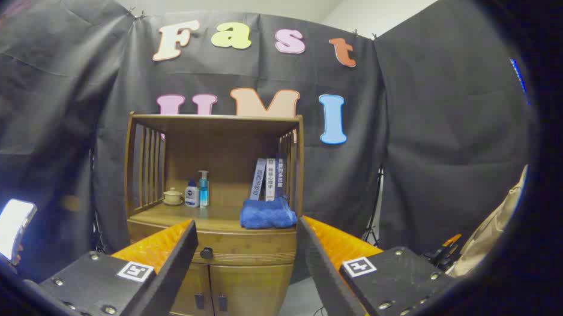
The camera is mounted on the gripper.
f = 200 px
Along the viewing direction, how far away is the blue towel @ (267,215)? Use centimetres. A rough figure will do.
57 cm
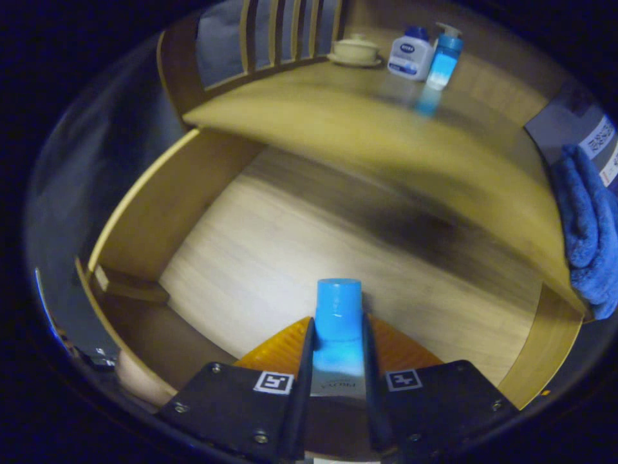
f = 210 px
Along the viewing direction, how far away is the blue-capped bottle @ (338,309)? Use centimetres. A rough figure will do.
14 cm
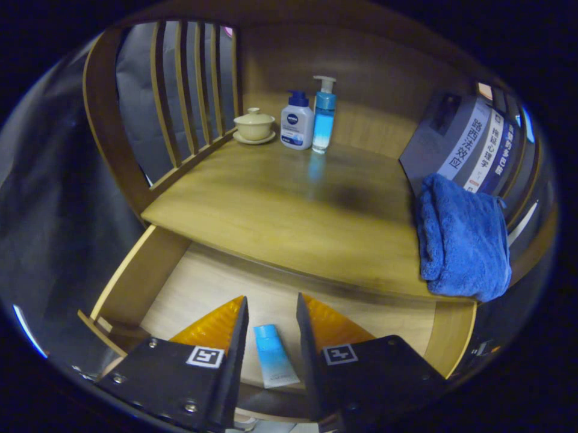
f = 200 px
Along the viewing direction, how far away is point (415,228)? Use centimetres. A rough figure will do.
24 cm
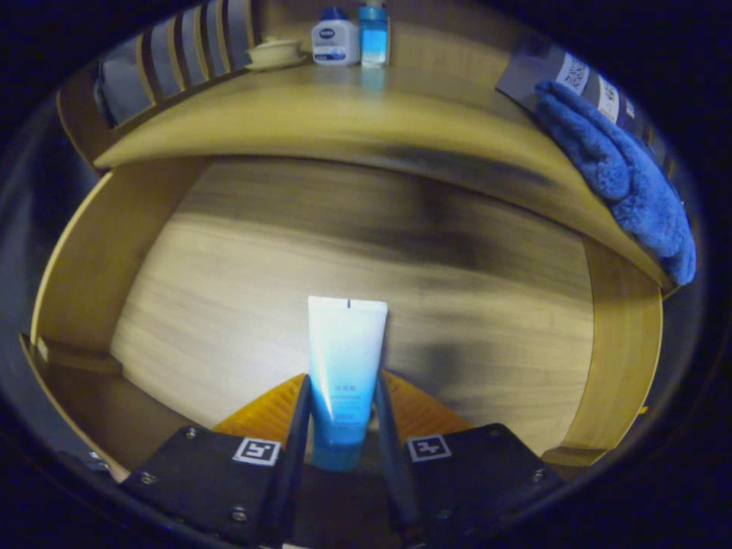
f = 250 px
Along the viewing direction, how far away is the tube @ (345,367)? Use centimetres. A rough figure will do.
13 cm
